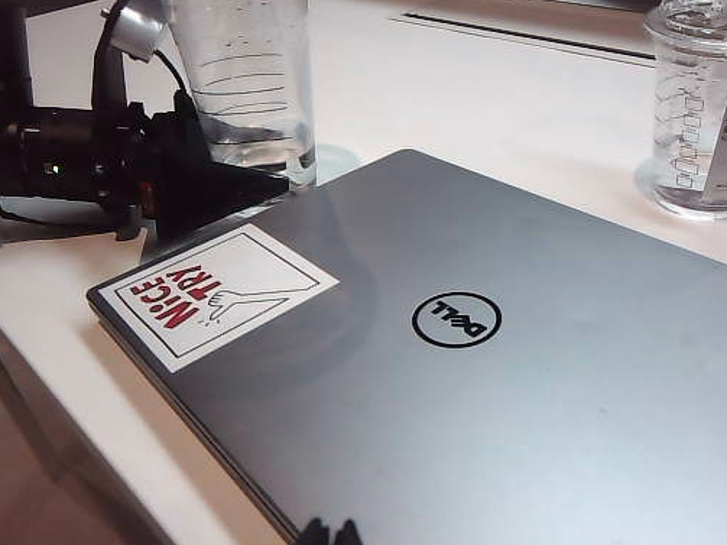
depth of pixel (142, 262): 0.40 m.
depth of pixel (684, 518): 0.20 m.
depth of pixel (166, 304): 0.33 m.
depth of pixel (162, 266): 0.36 m.
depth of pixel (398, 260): 0.34 m.
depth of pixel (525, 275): 0.31 m.
